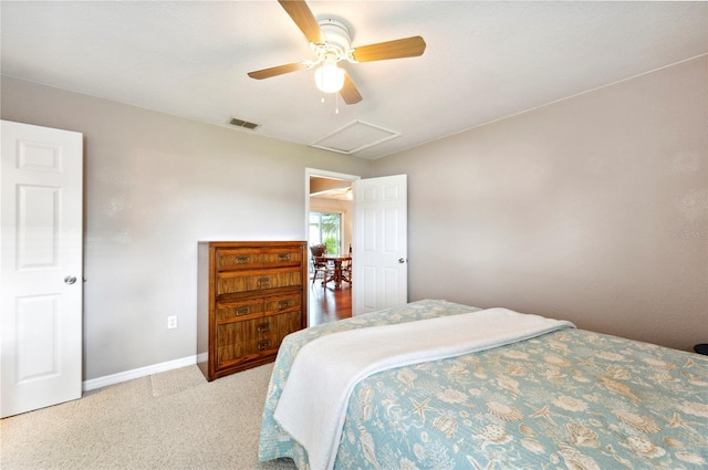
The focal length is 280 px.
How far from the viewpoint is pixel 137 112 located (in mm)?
2467

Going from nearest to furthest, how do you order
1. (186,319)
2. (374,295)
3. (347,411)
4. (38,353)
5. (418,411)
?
(418,411) → (347,411) → (38,353) → (186,319) → (374,295)

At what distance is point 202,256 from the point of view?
103 inches

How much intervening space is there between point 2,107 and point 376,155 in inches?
135

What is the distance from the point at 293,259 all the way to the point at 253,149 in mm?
1299

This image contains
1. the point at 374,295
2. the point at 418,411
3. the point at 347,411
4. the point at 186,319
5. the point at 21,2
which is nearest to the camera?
the point at 418,411

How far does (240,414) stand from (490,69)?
115 inches

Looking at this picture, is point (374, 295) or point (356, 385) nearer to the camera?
point (356, 385)

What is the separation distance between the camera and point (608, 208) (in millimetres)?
2150

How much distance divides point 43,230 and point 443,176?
3.53 metres

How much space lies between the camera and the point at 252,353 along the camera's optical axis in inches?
102

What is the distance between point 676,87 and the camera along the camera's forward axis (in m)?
1.89

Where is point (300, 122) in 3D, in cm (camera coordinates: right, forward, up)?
(-53, 282, 112)

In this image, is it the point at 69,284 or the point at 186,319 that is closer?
the point at 69,284

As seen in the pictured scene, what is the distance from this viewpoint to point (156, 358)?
2.54 metres

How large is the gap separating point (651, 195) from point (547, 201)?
0.63 meters

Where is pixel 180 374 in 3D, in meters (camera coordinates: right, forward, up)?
(-1.52, 2.49, -1.23)

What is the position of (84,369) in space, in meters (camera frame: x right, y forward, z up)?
(-2.11, 2.23, -1.06)

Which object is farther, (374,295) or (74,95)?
(374,295)

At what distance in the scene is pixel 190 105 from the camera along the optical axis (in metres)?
2.47

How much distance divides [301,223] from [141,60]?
2.03 metres

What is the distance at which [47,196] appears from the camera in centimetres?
200

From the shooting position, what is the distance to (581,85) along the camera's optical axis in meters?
2.16
